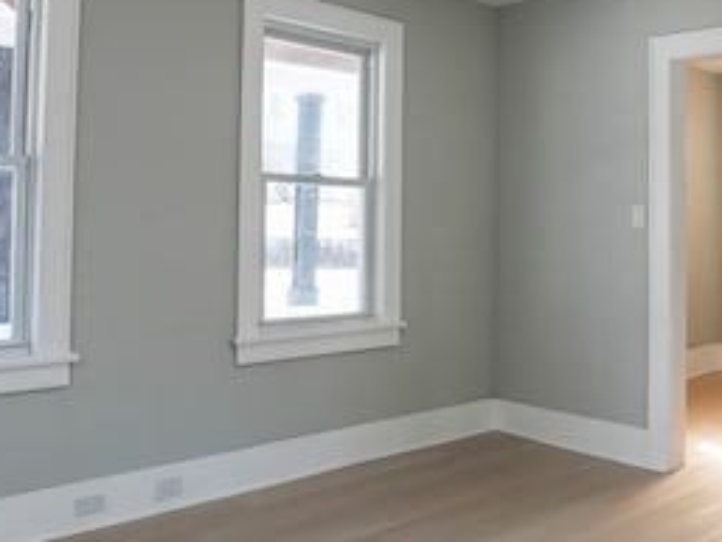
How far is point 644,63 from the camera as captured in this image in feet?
14.9

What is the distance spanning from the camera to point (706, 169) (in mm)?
7472

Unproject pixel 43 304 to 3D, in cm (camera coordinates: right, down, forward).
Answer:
(-124, 12, 351)

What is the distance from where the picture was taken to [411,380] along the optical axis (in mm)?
4952

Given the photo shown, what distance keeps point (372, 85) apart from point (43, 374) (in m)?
2.29

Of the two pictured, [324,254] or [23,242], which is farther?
[324,254]

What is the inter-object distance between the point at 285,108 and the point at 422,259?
1236mm

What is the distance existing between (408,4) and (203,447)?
8.55ft

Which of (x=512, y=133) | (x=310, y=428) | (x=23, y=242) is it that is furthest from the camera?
(x=512, y=133)

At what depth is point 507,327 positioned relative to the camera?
5333mm

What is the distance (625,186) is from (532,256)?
0.75m

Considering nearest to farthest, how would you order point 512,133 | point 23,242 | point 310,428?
point 23,242, point 310,428, point 512,133

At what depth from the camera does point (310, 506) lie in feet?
13.0

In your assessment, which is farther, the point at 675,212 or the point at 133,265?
the point at 675,212

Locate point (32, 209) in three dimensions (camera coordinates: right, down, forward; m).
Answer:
(-1.29, -0.25, 3.49)

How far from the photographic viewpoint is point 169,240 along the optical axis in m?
3.87

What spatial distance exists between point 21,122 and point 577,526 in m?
2.83

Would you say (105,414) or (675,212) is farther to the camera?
(675,212)

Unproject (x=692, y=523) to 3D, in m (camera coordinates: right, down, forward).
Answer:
(1.43, 1.08, 3.76)

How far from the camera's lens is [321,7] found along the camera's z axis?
4344 millimetres

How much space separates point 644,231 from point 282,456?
2.22 m

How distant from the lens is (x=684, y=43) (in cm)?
436

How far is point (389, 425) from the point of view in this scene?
15.8 feet
